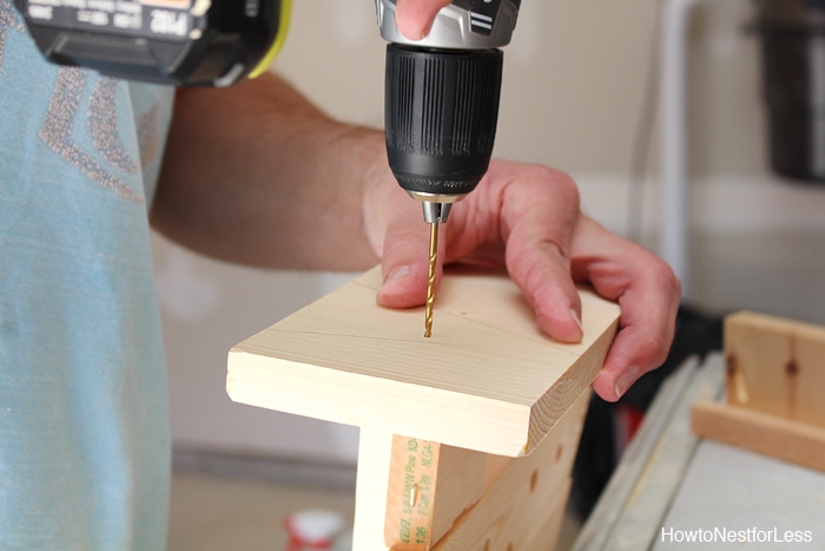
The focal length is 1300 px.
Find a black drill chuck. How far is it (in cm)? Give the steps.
Position in the image: (441, 118)
Edge pixels: (435, 201), (446, 50)
Apparent span = √((446 - 435)² + (201 - 50)²) = 151 px
True span ≈ 5.6 cm
Depth = focal length × true span / apparent span = 1300 × 5.6 / 151 = 48.2 cm
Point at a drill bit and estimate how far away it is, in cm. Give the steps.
Position in the image: (431, 279)
Edge pixels: (427, 338), (435, 220)
Apparent span = √((435 - 427)² + (338 - 220)²) = 118 px
True span ≈ 4.9 cm
Depth = focal length × true span / apparent span = 1300 × 4.9 / 118 = 54.0 cm
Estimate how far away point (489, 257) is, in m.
0.682
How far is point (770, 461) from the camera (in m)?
0.789
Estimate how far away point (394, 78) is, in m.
0.482
